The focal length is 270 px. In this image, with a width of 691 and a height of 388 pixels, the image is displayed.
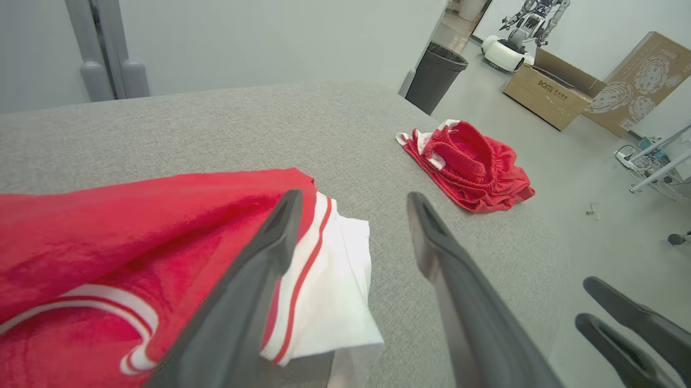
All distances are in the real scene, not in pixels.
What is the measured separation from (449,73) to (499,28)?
118.96 inches

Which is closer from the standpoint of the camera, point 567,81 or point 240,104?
point 240,104

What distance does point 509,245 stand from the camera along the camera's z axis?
325mm

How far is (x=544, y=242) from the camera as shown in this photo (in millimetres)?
365

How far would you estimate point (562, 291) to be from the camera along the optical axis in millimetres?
315

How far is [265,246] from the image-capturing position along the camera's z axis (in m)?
0.077

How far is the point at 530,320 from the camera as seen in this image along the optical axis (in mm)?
267

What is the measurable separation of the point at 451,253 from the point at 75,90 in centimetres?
75.2

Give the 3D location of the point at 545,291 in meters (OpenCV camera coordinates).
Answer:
(0.238, 0.126, 0.303)

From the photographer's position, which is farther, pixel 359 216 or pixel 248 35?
pixel 248 35

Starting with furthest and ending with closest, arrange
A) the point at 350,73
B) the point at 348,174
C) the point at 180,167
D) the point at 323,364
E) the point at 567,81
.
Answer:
the point at 567,81, the point at 350,73, the point at 348,174, the point at 180,167, the point at 323,364

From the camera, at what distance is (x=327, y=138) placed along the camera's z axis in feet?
1.101

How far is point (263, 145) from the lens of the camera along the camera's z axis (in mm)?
286

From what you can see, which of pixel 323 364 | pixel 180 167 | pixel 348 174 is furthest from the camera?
pixel 348 174

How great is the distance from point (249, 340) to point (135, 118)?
0.299 metres

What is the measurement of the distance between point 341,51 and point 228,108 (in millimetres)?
640

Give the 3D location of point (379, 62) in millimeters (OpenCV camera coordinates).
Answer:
(130, -459, 974)

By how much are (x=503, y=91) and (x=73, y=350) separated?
278.8cm

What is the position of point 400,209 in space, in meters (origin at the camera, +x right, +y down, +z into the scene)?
(0.061, 0.026, 0.290)

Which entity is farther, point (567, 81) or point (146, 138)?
point (567, 81)

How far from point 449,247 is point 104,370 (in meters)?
0.153

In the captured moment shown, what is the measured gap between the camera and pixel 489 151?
35.7cm

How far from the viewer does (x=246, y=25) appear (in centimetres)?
63.3
